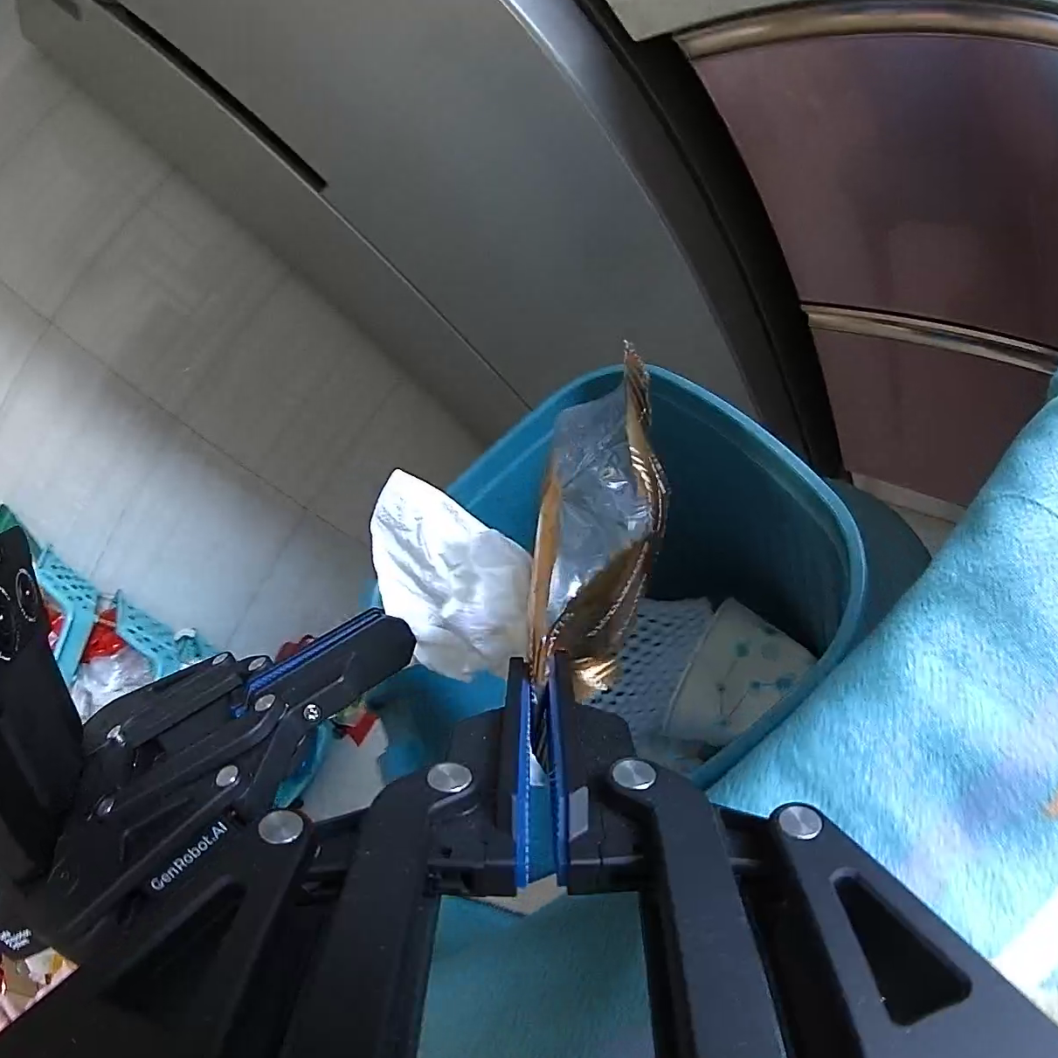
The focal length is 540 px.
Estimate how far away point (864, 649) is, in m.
0.087
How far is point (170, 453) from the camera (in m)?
0.988
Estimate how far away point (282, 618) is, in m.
1.267
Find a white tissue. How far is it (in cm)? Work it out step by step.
Position in the image: (450, 577)
Endpoints: (412, 630), (485, 525)
Size in the image = sqrt((485 - 412)^2 + (630 - 525)^2) = 128 px
True size ≈ 4.0 cm
Depth = focal length * true size / size in the image = 540 * 4.0 / 128 = 16.9 cm
